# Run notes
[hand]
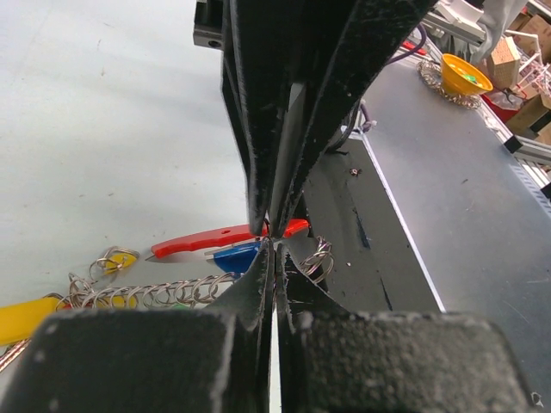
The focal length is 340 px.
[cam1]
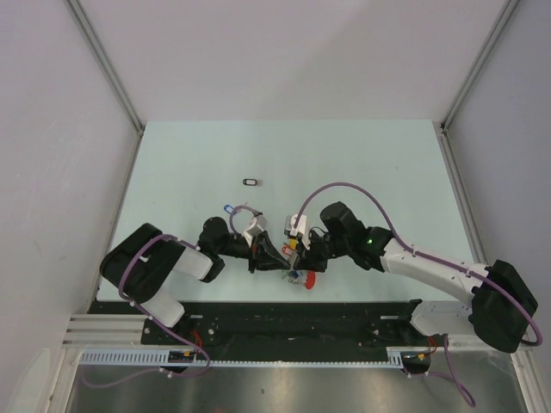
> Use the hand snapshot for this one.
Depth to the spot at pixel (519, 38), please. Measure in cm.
261.5 cm
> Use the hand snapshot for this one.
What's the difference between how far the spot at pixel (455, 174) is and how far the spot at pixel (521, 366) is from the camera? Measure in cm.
18.9 cm
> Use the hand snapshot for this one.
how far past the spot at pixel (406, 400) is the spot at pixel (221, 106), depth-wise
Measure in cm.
36.6 cm
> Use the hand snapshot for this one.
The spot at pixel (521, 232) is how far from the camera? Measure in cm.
47.6 cm
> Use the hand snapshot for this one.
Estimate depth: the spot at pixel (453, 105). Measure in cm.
69.5 cm
